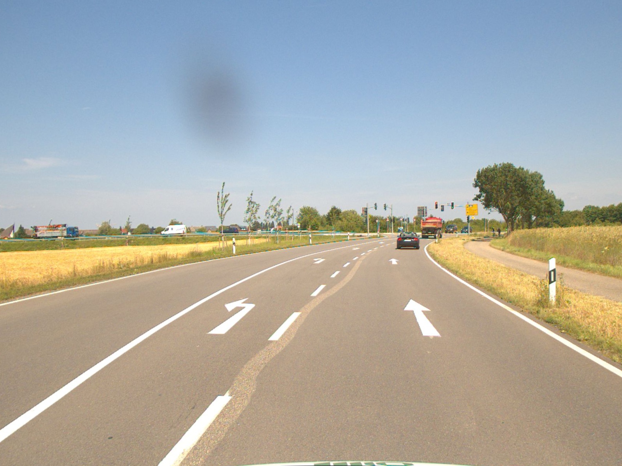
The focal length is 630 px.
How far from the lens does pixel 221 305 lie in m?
12.5

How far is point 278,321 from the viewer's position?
10.3 m

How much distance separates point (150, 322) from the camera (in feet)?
33.3

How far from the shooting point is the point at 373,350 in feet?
25.7

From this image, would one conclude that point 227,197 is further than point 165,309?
Yes

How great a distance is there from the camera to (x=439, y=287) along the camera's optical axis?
53.6 ft

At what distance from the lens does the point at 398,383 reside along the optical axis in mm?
6179

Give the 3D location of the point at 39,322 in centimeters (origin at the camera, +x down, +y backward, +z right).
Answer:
(140, -1038, -443)

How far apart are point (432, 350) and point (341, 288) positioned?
8.08 m

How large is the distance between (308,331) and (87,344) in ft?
9.90

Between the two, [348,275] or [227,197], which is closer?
[348,275]

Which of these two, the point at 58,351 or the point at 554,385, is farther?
the point at 58,351

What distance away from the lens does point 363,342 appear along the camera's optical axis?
8.24 meters

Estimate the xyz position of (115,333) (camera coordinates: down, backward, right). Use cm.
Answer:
(136, -904, -278)

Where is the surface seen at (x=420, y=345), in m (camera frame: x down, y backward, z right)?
(1.40, -8.11, 1.43)

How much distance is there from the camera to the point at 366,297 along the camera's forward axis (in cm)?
1380

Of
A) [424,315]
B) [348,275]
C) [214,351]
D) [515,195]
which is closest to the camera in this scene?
[214,351]

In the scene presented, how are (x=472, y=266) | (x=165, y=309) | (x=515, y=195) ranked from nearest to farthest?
1. (x=165, y=309)
2. (x=472, y=266)
3. (x=515, y=195)

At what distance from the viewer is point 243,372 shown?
21.8 feet

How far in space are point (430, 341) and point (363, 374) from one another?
2.22 meters

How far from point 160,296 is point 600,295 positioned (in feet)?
32.6

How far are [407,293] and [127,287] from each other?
7333mm

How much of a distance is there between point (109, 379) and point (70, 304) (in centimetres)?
698
